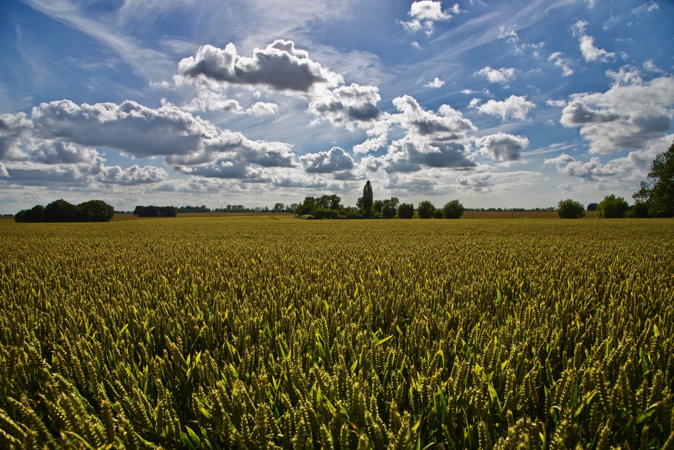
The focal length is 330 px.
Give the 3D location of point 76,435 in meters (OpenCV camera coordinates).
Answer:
(-0.85, 0.69, 1.07)

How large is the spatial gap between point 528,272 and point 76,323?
5.01 meters

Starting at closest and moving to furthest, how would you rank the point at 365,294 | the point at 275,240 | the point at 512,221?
the point at 365,294
the point at 275,240
the point at 512,221

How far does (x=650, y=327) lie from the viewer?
2.09m

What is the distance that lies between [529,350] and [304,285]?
2266 mm

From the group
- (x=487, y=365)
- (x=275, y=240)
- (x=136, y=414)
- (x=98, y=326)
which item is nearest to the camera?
(x=136, y=414)

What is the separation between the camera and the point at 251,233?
15.8 m

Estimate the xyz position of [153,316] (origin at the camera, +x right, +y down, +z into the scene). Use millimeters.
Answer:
(-1451, 723, 2580)

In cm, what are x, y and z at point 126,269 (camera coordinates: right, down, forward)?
(-321, 68, 498)

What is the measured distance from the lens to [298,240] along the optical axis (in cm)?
1104

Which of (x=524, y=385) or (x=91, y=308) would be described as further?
(x=91, y=308)

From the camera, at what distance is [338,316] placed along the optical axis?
2443 mm

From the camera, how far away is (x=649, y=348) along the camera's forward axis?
6.27 feet

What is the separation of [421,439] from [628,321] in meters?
1.99

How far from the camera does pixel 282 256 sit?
6312 mm

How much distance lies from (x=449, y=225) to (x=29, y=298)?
2520 cm

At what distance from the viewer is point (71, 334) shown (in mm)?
2133

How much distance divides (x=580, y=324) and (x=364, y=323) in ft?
4.99

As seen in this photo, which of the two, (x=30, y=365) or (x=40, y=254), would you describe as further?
(x=40, y=254)

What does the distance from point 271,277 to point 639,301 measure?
3.86 meters

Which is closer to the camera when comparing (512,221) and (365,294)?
(365,294)

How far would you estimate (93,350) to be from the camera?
193 centimetres

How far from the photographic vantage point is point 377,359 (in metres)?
1.73
